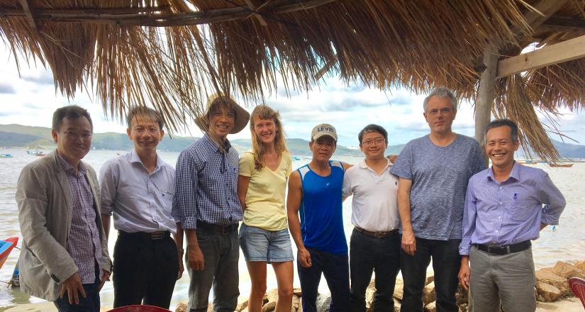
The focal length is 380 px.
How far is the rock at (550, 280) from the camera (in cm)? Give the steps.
Endpoints: (535, 273), (568, 286)
Real size: about 38.9 cm
Apparent size = sqrt((568 - 535)^2 + (286 - 273)^2) = 35 px
Depth = focal length * real size / apparent size = 380 * 38.9 / 35 = 422.3 cm
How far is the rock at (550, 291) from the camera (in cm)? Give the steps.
Endpoints: (536, 291), (561, 291)
Real size: about 24.2 cm
Apparent size = 561 - 536 = 25 px
Depth = focal length * real size / apparent size = 380 * 24.2 / 25 = 367.8 cm
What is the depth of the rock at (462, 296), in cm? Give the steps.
Endpoints: (460, 285), (460, 304)
Real size: about 17.6 cm
Apparent size = 304 - 285 = 19 px
Depth = focal length * real size / apparent size = 380 * 17.6 / 19 = 352.0 cm
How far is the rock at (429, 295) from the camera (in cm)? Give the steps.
Endpoints: (433, 281), (423, 306)
Real size: about 25.5 cm
Apparent size = sqrt((433 - 423)^2 + (306 - 281)^2) = 27 px
Depth = focal length * real size / apparent size = 380 * 25.5 / 27 = 358.9 cm
